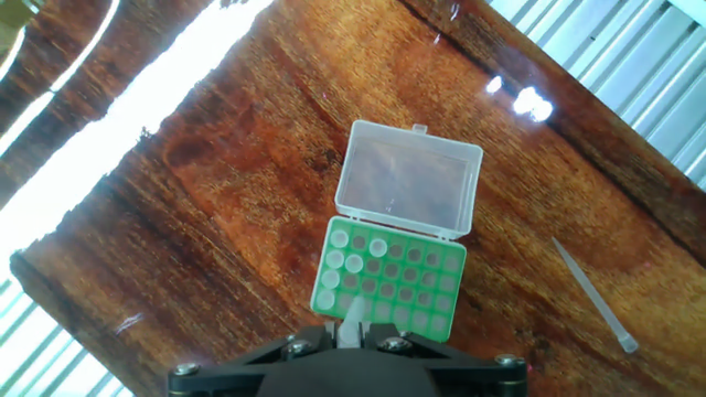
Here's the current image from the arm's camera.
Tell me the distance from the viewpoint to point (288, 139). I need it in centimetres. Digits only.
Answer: 58.0
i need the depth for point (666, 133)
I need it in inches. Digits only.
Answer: 22.7
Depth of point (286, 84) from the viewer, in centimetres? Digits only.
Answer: 58.2
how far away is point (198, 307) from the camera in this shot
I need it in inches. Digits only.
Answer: 22.6
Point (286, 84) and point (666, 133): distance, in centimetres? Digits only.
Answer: 44.4
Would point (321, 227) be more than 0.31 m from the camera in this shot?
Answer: yes
